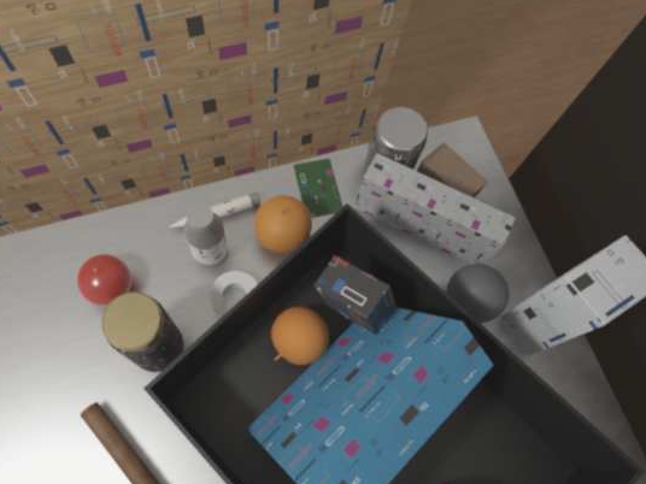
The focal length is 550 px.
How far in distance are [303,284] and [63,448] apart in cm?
34.9

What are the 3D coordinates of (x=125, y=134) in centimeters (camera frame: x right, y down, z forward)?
(-37.9, -20.7, 104.3)

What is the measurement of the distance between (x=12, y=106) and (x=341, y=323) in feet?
2.122

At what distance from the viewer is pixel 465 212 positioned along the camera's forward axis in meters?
0.687

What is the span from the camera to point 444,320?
56.1 centimetres

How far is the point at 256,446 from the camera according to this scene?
0.643 meters

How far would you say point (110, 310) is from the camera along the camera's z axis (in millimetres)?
551

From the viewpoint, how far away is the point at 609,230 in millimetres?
937

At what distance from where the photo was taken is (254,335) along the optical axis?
69.1cm

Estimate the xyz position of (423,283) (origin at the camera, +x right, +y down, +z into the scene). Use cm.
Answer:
(11.1, 4.7, 62.6)

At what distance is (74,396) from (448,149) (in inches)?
22.88

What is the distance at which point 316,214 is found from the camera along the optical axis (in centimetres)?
76.3

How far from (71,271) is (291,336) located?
31.1 cm

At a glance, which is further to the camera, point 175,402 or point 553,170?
point 553,170

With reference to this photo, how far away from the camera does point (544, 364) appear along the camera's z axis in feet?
2.343

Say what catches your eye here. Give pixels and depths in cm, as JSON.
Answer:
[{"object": "card", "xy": [318, 187], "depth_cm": 77.9}, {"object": "bottle", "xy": [206, 236], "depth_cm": 63.8}, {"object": "box", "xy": [452, 171], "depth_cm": 76.3}]
